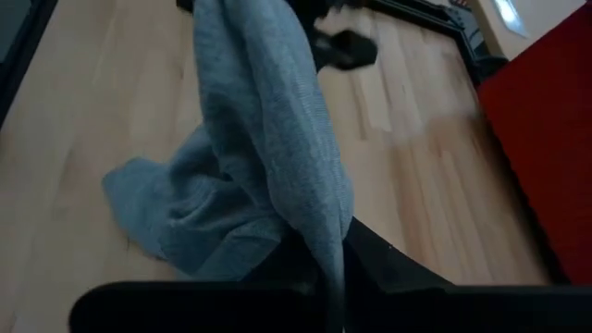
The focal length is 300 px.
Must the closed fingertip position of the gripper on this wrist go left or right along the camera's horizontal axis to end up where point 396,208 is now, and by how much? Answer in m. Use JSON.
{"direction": "right", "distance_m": 0.126}

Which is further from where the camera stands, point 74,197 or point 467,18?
point 467,18

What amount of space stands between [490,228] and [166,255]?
46.5cm

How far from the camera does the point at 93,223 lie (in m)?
0.274

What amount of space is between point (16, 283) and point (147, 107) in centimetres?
19.9

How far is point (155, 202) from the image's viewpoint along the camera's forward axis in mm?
285

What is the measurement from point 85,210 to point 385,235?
332 millimetres

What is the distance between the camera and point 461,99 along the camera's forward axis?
59.9 centimetres

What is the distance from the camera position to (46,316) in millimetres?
235

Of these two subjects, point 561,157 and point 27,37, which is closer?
point 27,37

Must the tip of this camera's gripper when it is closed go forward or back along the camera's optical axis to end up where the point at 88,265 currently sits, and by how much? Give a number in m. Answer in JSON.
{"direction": "forward", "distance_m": 0.150}

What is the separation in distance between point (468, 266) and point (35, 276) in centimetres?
48.6

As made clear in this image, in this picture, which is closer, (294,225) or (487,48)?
(294,225)

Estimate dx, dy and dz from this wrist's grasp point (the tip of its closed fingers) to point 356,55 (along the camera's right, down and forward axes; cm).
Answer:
(4.7, -12.7, 18.1)

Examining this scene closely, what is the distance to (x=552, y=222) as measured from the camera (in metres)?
0.440

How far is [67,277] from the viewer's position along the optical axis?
0.250 m

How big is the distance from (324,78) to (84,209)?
0.360 m

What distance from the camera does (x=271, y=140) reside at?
0.088m

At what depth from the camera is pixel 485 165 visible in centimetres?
53.3

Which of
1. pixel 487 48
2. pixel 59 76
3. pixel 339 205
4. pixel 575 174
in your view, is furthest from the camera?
pixel 487 48

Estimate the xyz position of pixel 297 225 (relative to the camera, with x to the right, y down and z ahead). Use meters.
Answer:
(0.000, 0.016, 0.082)

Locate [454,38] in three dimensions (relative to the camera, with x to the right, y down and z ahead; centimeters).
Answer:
(36.9, -30.3, 70.0)

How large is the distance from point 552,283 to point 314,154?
0.576 metres

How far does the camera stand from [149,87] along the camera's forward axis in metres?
0.356

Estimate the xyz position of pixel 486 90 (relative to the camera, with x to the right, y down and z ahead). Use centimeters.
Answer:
(34.0, -14.0, 53.8)

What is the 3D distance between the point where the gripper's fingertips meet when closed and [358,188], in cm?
30.4

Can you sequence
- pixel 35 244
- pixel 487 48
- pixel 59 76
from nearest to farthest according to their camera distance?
1. pixel 35 244
2. pixel 59 76
3. pixel 487 48
